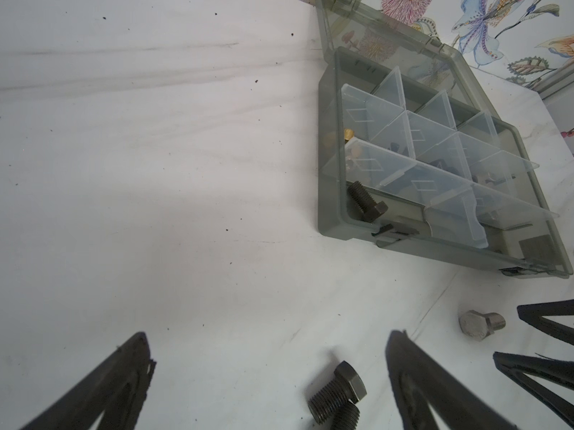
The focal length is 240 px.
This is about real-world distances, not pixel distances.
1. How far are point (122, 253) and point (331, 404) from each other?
Somewhere around 17.5 cm.
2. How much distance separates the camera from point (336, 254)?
I'd estimate 23.1 cm.
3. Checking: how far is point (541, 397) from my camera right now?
19.4 cm or so.
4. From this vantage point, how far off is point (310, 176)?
That's 24.9 cm.
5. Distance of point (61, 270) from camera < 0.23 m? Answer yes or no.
yes
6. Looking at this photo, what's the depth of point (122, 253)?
It's 16.2 cm away.
